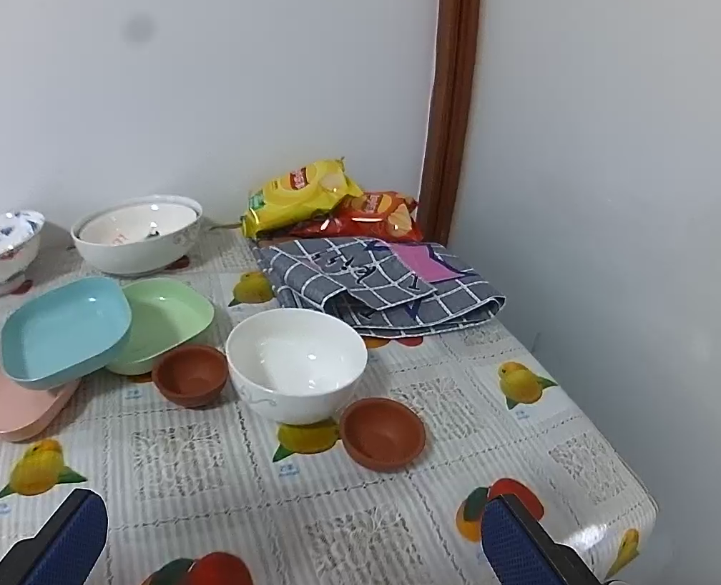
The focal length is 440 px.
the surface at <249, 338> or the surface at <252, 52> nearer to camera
The surface at <249, 338>

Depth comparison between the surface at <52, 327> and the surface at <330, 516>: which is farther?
The surface at <52, 327>

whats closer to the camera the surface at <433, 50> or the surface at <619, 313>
The surface at <619, 313>

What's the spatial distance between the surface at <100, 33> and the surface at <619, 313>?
83.2 cm

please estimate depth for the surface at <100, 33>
50.1 cm

